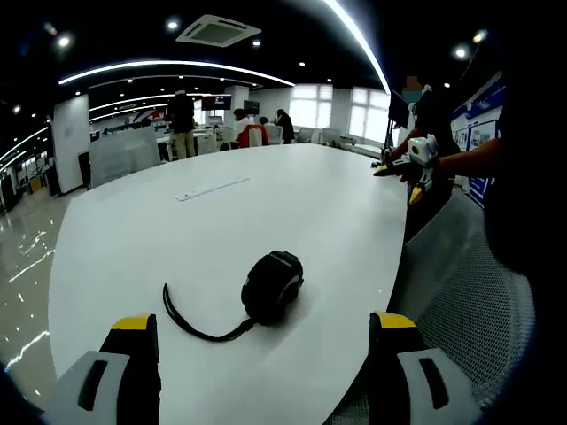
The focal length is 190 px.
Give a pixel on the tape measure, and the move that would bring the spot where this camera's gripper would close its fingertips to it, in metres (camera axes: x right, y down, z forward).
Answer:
(271, 286), offset (-0.005, 0.009, 0.084)

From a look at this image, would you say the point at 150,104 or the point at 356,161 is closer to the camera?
the point at 356,161

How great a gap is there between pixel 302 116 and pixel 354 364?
7.210 meters

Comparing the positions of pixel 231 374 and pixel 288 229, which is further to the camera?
pixel 288 229

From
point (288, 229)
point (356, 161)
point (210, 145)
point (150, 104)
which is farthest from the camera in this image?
point (150, 104)

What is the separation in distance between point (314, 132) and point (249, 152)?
4.984 meters

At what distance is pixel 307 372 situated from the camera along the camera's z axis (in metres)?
0.171

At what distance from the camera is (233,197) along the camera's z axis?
22.13 inches

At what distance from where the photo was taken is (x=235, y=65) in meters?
3.744

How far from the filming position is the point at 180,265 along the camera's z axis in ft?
1.013

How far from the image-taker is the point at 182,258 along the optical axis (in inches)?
12.71

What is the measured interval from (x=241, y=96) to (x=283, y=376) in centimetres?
795.4

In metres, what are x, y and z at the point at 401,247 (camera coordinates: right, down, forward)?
(0.320, 0.055, 0.387)

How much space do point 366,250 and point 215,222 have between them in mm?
353

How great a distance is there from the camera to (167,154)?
3453 mm

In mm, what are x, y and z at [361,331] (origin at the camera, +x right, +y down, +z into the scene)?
(126, 151, 215)

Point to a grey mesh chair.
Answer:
(469,293)

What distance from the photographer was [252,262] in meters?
0.331

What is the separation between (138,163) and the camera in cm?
90.1
